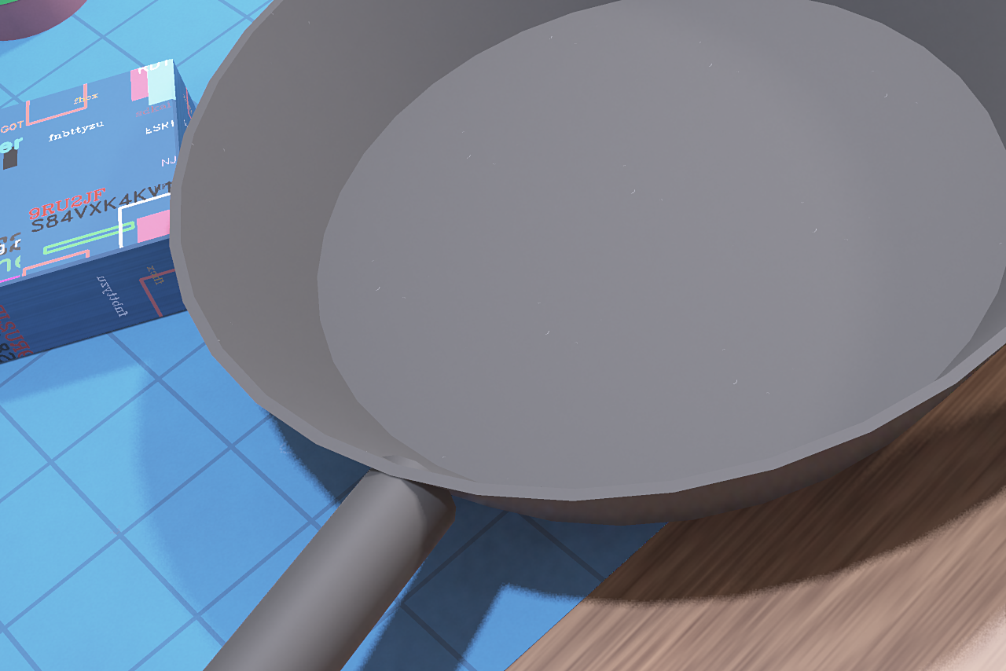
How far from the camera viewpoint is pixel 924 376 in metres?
0.412

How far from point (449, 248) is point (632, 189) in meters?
0.052

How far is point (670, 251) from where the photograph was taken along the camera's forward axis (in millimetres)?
456

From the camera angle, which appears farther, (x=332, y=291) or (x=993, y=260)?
(x=332, y=291)

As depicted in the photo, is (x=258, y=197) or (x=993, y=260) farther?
(x=258, y=197)

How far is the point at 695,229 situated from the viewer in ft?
1.508

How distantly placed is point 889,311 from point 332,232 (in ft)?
0.514

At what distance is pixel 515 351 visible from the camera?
0.446m

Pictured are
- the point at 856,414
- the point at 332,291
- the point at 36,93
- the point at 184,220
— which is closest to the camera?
the point at 856,414

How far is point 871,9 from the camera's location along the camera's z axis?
496 millimetres

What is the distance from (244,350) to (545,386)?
2.95 inches

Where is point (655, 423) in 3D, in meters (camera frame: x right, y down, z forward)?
(0.037, 0.021, 0.421)

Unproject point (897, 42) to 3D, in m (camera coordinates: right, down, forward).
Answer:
(0.110, -0.082, 0.489)

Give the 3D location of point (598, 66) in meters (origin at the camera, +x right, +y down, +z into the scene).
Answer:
(0.028, -0.079, 0.510)

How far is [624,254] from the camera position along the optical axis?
45.9cm

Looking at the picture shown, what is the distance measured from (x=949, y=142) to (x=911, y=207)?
0.025 m

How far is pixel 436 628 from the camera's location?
40.2 centimetres

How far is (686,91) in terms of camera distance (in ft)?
1.623

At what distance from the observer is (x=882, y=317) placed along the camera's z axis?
0.427 metres

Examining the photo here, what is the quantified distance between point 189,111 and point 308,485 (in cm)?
14.0

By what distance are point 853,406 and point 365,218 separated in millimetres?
153

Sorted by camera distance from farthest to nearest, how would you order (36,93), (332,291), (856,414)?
1. (36,93)
2. (332,291)
3. (856,414)
